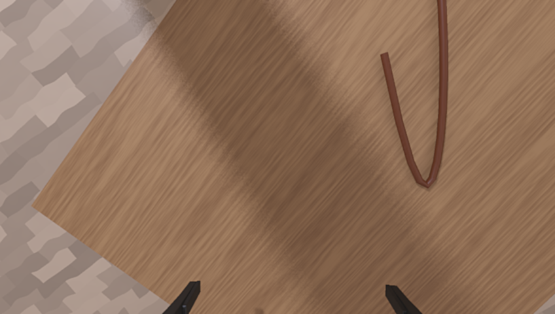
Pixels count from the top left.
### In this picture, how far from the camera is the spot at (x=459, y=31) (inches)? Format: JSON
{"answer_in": 7.5}

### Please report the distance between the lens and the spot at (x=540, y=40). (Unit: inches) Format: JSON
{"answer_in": 7.5}

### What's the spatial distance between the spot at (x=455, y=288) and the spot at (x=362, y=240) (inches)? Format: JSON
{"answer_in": 3.5}

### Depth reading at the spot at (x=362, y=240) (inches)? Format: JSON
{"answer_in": 8.4}

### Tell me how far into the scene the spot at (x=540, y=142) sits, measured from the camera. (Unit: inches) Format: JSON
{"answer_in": 8.0}

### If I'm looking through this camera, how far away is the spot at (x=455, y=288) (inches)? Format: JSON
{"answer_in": 8.7}

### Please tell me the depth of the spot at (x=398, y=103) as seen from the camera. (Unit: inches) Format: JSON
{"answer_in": 7.6}

